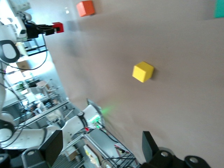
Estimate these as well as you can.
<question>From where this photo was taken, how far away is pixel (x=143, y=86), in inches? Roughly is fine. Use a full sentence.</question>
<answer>The distance between the lens and pixel (x=143, y=86) is 22 inches.</answer>
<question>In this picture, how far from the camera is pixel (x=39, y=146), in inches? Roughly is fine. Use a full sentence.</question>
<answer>Pixel (x=39, y=146) is at a depth of 31 inches.</answer>
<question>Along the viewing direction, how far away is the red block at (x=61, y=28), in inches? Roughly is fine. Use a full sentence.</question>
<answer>Seen from the camera, the red block at (x=61, y=28) lies at a depth of 30 inches.</answer>
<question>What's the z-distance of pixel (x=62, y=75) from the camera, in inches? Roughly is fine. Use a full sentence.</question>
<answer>Seen from the camera, pixel (x=62, y=75) lies at a depth of 54 inches.</answer>
